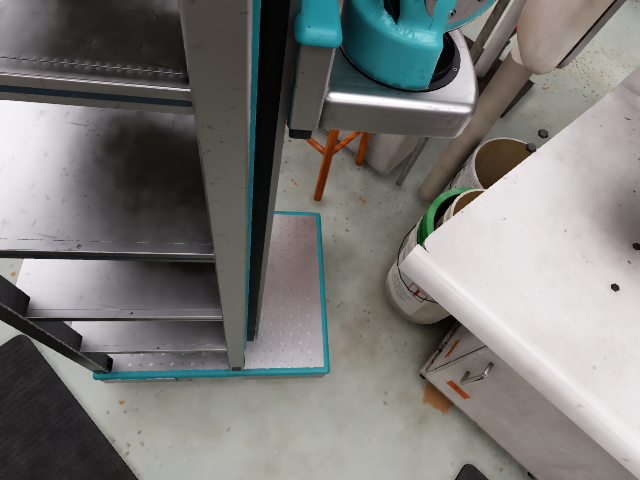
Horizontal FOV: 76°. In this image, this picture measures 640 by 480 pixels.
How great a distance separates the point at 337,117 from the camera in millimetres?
414

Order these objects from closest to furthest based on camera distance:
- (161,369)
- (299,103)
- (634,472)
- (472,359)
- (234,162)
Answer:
(234,162)
(299,103)
(634,472)
(472,359)
(161,369)

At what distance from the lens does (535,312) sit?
2.278 ft

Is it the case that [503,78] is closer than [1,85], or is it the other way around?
[1,85]

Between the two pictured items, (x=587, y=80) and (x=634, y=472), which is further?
(x=587, y=80)

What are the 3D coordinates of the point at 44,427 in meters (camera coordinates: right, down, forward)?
(-0.769, 0.523, 1.152)

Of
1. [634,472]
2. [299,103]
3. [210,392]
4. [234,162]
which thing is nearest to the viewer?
[234,162]

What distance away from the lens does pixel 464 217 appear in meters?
0.761

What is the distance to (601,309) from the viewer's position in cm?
71.9

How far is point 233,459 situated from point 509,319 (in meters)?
0.920

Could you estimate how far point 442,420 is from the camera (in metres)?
1.349

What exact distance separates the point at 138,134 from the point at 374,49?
0.352 m

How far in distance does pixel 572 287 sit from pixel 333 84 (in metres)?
0.594

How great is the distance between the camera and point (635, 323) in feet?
2.354

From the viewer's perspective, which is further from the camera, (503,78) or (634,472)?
(503,78)

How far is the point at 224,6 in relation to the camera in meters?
0.223

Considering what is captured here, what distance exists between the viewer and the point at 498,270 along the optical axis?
0.720m

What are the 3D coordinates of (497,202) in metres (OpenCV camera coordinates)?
(0.340, -0.072, 0.791)

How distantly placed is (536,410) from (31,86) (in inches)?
45.72

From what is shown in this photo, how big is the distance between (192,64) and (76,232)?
0.328 m

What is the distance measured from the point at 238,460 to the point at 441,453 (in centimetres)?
62.9

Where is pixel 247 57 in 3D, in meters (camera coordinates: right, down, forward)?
(-0.044, -0.112, 0.253)

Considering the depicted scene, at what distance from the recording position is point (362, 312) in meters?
1.475
